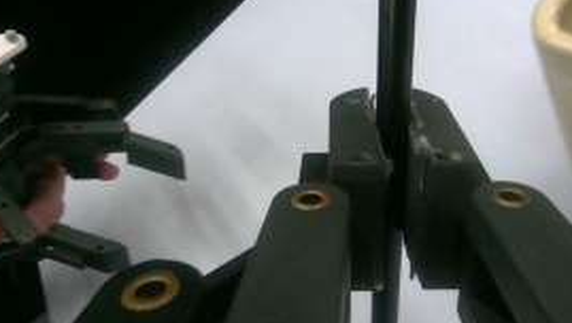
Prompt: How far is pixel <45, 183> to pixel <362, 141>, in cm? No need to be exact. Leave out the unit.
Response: 29

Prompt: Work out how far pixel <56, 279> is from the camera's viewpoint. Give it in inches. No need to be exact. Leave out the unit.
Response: 17

